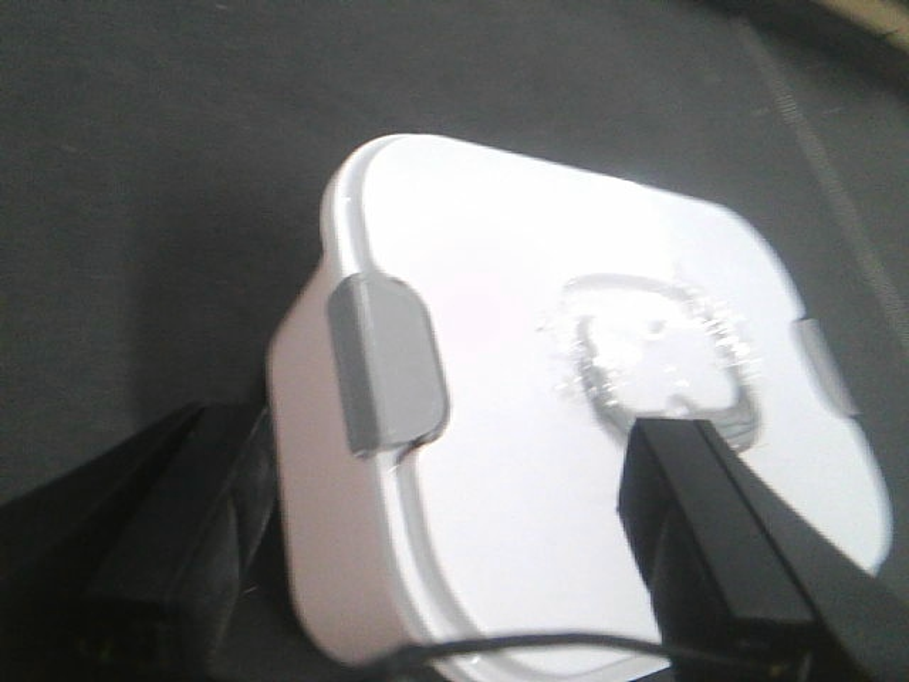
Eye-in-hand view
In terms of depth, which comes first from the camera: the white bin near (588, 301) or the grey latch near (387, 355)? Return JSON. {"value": "grey latch"}
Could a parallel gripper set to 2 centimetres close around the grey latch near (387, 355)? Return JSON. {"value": false}
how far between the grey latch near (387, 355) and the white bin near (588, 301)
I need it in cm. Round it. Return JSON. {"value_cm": 11}
